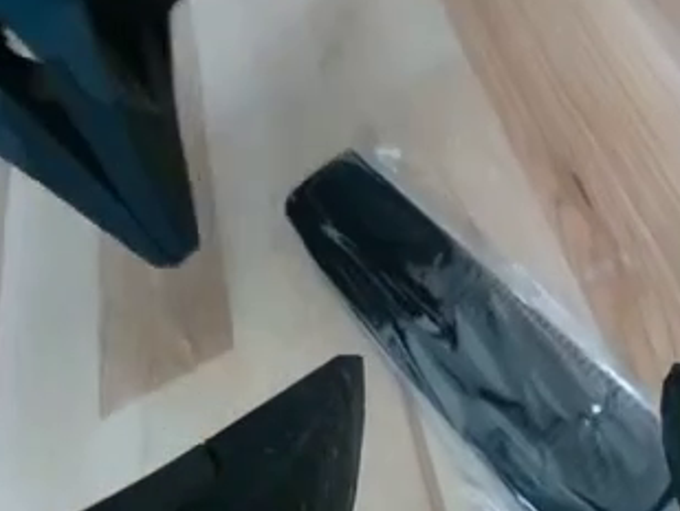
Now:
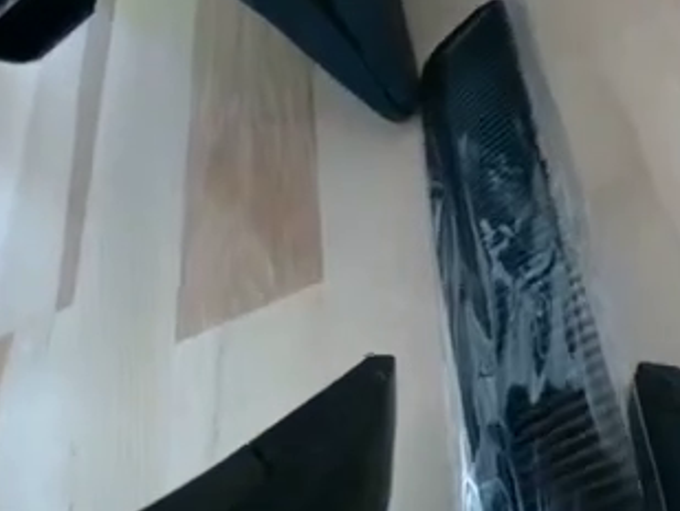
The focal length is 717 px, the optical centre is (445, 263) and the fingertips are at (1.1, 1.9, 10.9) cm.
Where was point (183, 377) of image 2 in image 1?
[110, 447]
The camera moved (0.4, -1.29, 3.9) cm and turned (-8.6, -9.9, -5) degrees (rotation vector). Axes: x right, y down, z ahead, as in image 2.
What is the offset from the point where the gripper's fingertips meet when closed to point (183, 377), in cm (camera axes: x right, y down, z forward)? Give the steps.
In image 1: (110, 447)
Lens distortion: small
With the camera's turn undone = (110, 447) rotated by (8.6, 9.9, 5) degrees = (248, 306)
Parallax in y = 306 - 377 = -71 px
Pixels from centre = 306 - 263 = 43 px
Depth = (focal length * move down - pixels from centre * move ahead) / parallax = (717 * (-1.29) - 43 * 3.9) / (-71) = (-924.93 - 167.7) / (-71) = -1092.63 / (-71) = 15.4 cm
Right of the camera = (x - centre x) * depth / focal length = (183 - 445) * 15.4 / 717 = -5.6 cm
Down from the camera = (y - centre y) * depth / focal length = (377 - 263) * 15.4 / 717 = 2.4 cm
From the fingertips = (right, down, depth) - fingertips = (-5.6, 2.4, 15.4) - (1.1, 1.9, 10.9) = (-6.7, 0.5, 4.5) cm
Between the fingers? no
